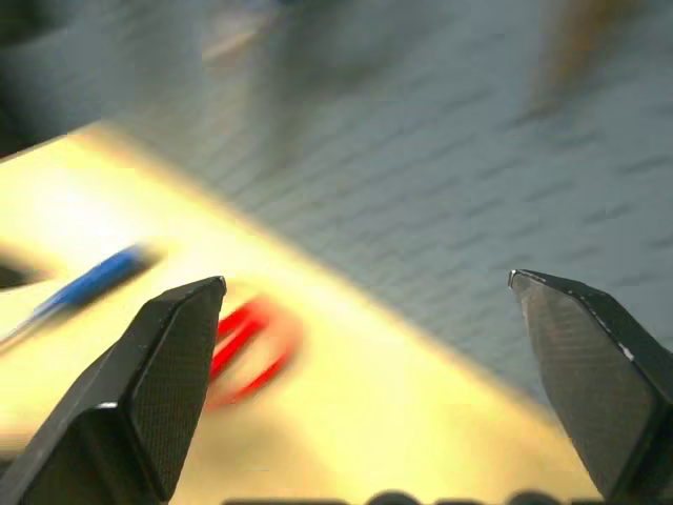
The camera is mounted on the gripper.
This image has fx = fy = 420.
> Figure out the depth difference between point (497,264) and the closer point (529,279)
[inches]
5.2 inches
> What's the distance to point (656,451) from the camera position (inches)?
2.5 inches
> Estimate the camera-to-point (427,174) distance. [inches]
8.9 inches
